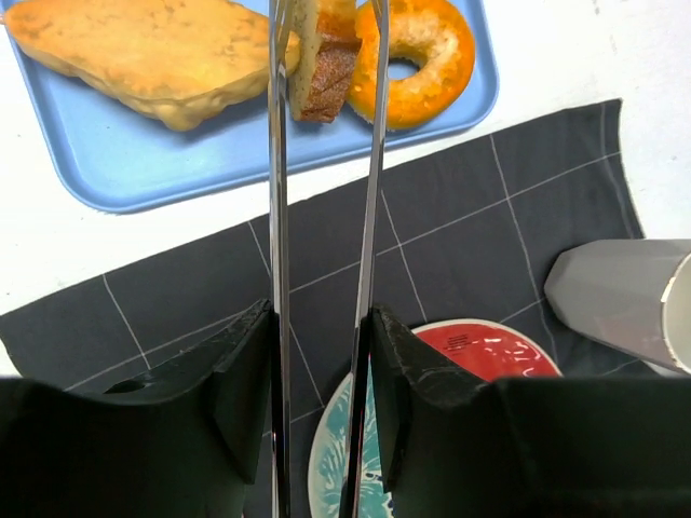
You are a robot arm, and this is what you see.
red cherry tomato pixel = Not in this picture.
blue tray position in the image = (119, 162)
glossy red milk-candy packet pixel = Can't see any glossy red milk-candy packet.
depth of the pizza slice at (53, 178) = Not found.
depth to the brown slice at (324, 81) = 23.1 centimetres.
